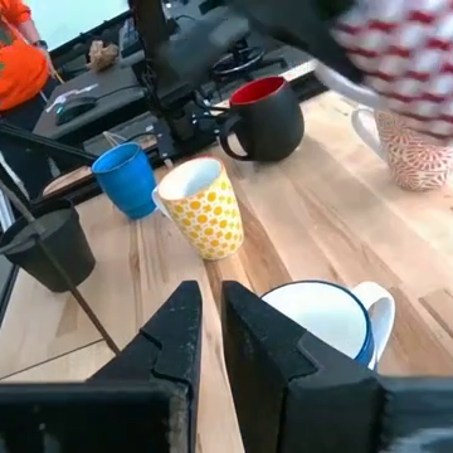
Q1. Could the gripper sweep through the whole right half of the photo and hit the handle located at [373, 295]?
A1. yes

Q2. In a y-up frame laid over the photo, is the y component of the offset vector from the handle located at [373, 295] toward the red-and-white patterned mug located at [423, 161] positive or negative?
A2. positive

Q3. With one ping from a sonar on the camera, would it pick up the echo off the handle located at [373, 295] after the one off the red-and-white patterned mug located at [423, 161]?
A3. no

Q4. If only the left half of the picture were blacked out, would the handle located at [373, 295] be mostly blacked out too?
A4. no

